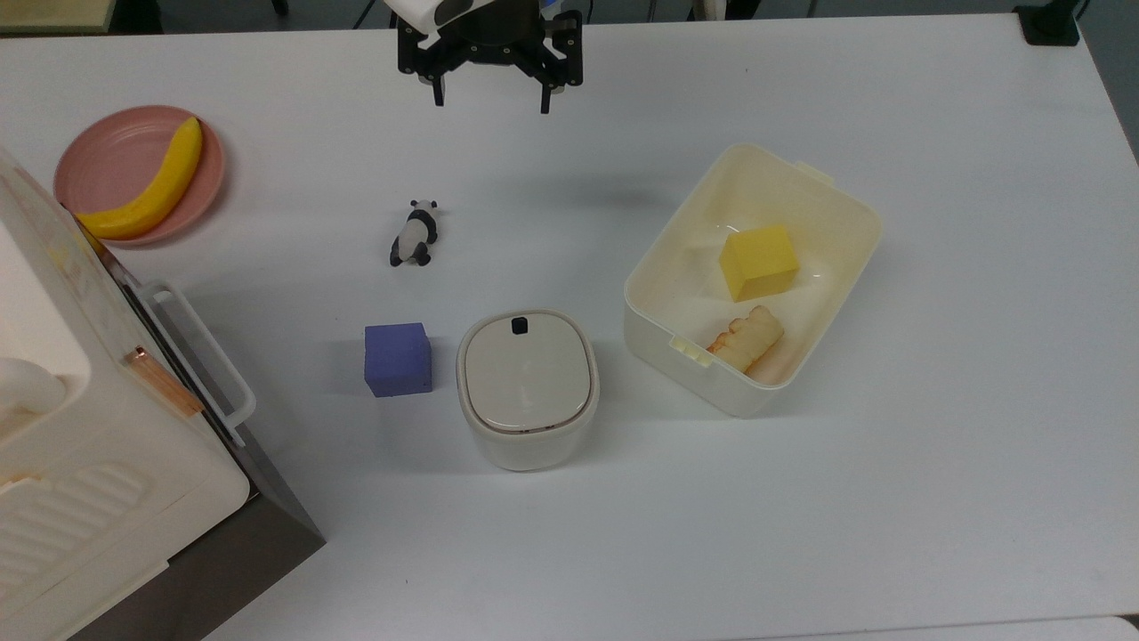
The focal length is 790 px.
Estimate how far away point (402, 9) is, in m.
0.50
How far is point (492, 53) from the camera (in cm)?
62.7
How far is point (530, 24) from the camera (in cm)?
58.3
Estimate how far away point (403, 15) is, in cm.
50.2
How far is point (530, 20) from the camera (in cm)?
57.9
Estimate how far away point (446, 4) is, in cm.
50.0
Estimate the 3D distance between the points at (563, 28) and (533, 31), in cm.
2.4
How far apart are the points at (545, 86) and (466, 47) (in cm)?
8.3
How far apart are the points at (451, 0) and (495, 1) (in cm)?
4.8
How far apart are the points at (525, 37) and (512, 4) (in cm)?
6.2
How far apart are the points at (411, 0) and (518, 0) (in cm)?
8.6
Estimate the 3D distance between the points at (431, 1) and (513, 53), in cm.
13.0
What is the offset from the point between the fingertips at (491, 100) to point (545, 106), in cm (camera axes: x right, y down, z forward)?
4.8, 0.9, -1.2
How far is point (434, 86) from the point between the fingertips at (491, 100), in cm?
5.5
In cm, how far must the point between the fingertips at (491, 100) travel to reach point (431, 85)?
5.6
